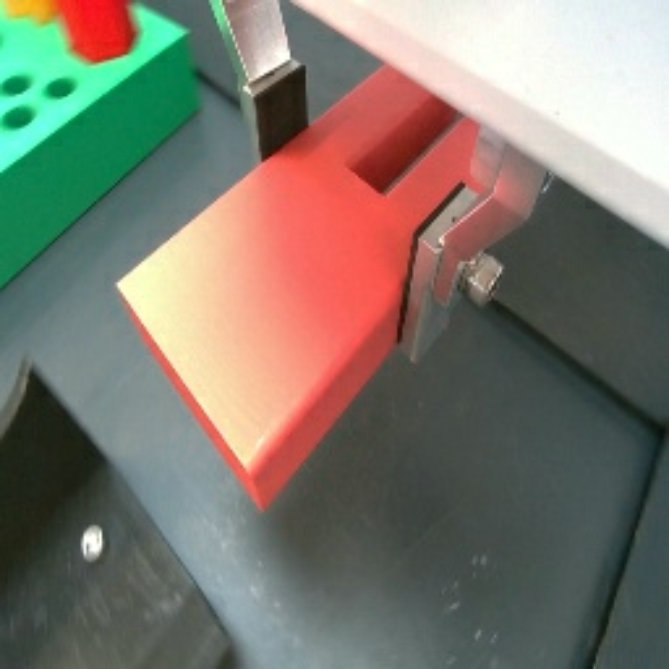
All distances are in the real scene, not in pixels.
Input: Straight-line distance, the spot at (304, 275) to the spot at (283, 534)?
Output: Roughly 117 mm
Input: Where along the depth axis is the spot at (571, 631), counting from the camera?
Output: Roughly 185 mm
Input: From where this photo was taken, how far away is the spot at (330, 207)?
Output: Roughly 139 mm
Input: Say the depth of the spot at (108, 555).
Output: Roughly 190 mm
